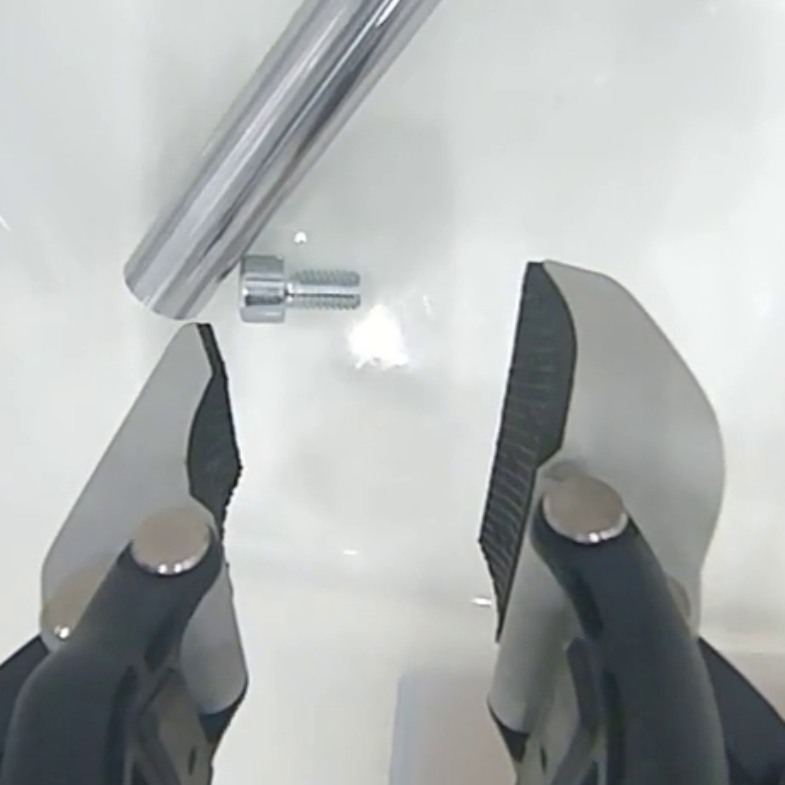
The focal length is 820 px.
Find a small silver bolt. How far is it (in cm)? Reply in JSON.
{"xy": [267, 285], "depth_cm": 16.1}
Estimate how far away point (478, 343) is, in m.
0.166
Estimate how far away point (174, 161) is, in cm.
15.1
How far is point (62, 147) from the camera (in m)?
0.152
